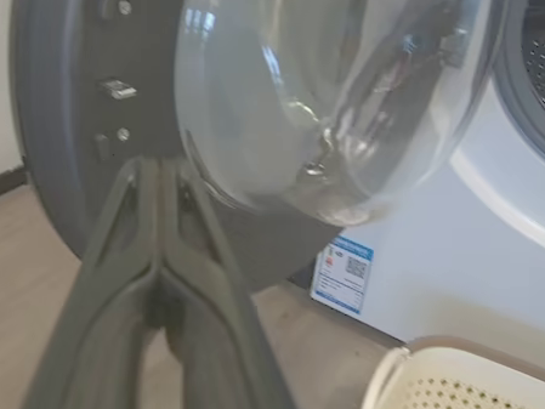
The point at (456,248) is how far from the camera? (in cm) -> 76.0 centimetres.
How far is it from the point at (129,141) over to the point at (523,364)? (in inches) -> 20.0 inches.
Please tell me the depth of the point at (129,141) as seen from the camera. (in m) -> 0.344 metres.
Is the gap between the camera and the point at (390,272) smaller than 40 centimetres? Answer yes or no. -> No.
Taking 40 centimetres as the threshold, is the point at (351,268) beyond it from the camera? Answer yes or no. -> Yes.
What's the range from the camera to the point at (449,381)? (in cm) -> 70.9 centimetres.
